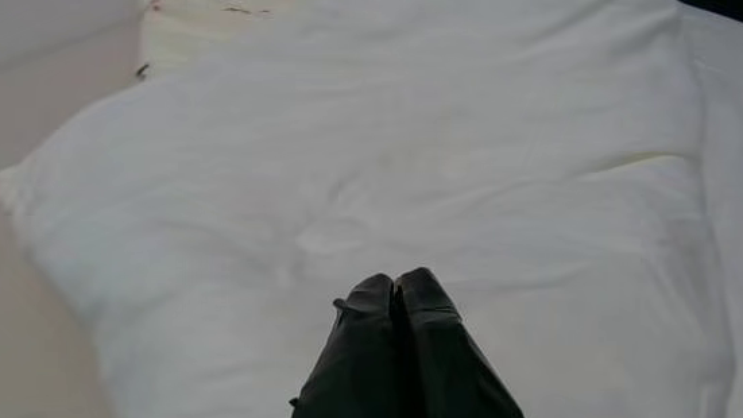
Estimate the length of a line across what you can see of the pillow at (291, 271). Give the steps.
Actual size ≈ 31.9 cm
Edges: (67, 298), (706, 223)
Apparent size = √((706 - 67)² + (298 - 223)²) = 643 px
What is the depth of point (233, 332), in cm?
22.8
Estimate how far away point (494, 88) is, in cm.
36.3
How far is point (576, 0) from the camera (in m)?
0.387
